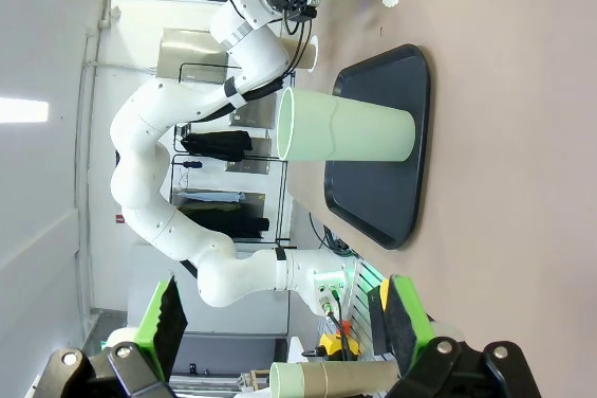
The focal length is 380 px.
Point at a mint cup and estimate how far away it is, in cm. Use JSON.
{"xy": [321, 126], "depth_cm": 41.6}
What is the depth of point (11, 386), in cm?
212.3
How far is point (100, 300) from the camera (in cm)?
413.0
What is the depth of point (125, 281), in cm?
417.7
